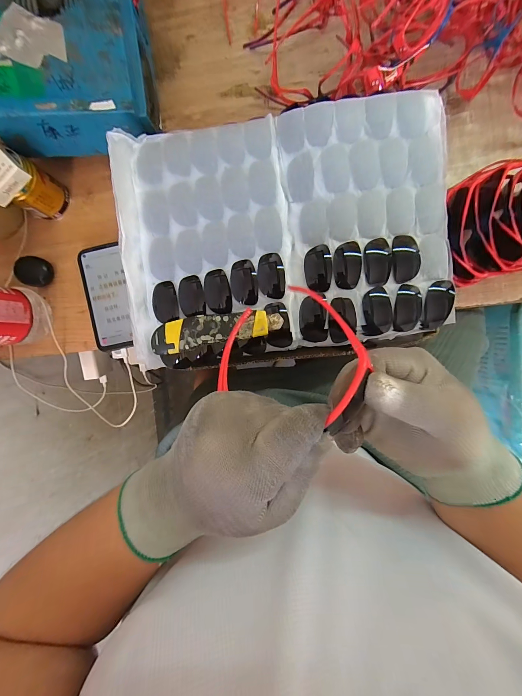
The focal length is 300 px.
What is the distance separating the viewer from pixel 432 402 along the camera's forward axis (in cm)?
17.8

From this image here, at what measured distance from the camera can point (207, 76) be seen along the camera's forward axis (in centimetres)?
46.3

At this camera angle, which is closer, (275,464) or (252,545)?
(275,464)

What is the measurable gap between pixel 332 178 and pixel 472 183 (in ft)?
0.584

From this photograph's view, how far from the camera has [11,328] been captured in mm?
418

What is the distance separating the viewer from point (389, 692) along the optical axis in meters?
0.157

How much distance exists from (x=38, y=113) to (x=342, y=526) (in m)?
0.565

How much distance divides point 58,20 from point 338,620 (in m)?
0.671

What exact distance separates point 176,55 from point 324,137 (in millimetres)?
318

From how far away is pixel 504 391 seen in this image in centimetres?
52.9

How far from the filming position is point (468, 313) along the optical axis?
0.457 metres

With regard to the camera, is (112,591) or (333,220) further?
(333,220)

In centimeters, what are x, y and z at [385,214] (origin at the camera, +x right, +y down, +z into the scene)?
(14.9, -15.9, 35.1)

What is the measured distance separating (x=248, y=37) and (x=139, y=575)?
0.697 meters

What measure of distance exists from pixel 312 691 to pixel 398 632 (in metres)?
0.067

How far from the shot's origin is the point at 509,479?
0.709 ft

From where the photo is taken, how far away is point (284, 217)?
0.366 metres

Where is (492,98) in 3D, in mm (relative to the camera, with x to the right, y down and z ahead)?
(342, -369, 436)

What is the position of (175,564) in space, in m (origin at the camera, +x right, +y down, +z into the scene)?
(-0.069, 0.173, 0.236)

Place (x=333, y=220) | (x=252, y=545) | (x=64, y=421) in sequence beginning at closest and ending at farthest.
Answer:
(x=252, y=545), (x=333, y=220), (x=64, y=421)

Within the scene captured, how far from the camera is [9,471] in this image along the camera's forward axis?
534mm

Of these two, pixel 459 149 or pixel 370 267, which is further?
pixel 459 149

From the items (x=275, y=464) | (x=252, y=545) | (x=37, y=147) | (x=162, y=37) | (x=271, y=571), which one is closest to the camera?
(x=275, y=464)
